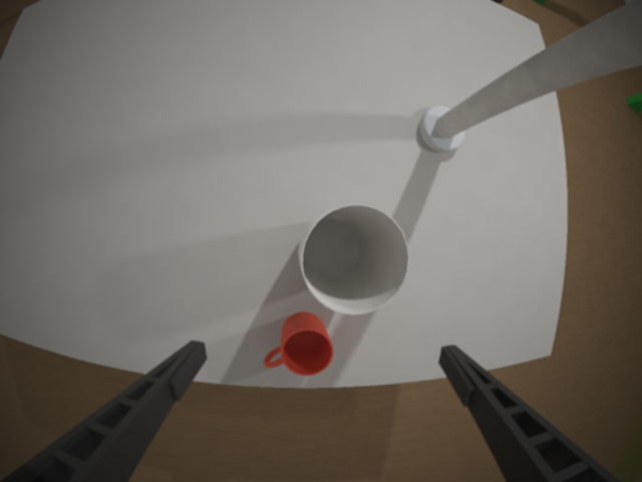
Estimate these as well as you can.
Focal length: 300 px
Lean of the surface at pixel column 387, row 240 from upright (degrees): 1°
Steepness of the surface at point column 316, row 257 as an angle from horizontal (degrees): 0°
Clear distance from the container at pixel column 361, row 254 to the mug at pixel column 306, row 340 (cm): 5.8 cm
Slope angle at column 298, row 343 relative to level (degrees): 0°
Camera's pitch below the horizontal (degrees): 83°
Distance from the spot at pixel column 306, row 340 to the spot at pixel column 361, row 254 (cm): 17.6 cm
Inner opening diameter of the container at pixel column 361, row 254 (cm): 11.3 cm
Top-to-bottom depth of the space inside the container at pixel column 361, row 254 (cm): 18.9 cm
